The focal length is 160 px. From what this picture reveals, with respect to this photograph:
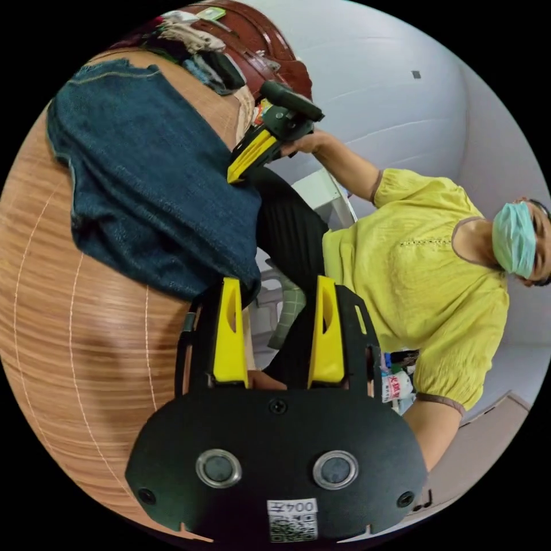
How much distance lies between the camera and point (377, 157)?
146.3 centimetres

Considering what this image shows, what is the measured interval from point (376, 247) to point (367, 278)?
0.090 meters

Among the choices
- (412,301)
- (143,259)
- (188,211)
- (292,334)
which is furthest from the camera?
(292,334)

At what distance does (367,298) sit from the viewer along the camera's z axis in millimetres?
388

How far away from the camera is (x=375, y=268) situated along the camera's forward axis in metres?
0.377

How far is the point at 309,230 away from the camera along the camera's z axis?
1.678ft

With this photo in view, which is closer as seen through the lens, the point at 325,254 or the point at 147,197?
the point at 147,197

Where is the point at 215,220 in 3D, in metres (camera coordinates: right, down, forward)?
(-0.093, -0.091, 0.227)

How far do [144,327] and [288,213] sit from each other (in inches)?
19.42

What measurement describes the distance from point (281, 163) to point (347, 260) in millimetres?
1801

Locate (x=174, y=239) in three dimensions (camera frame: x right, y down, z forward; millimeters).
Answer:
(-120, -48, 165)

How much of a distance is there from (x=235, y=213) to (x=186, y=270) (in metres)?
0.152

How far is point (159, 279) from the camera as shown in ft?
0.473

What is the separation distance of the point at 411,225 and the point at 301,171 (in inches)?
72.04

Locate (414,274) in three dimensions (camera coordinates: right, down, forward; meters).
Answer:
(0.327, -0.016, 0.305)

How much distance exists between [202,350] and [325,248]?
482 millimetres

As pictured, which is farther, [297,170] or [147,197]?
[297,170]

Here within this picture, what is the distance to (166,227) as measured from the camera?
155 mm

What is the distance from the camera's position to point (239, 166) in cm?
29.8

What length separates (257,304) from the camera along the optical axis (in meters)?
1.203

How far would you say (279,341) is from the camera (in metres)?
0.545

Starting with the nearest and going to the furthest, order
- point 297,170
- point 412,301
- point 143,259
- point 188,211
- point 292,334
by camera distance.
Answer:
1. point 143,259
2. point 188,211
3. point 412,301
4. point 292,334
5. point 297,170

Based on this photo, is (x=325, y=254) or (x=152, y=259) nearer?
(x=152, y=259)
